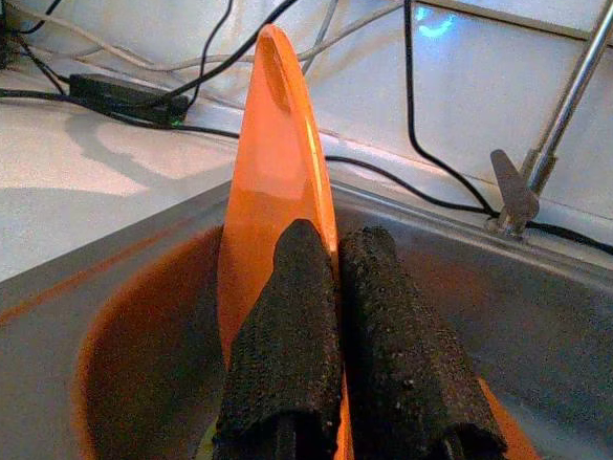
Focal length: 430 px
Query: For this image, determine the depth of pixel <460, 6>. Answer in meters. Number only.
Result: 0.407
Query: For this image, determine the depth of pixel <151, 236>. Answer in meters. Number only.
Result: 0.241
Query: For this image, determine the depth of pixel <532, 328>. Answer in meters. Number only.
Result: 0.396
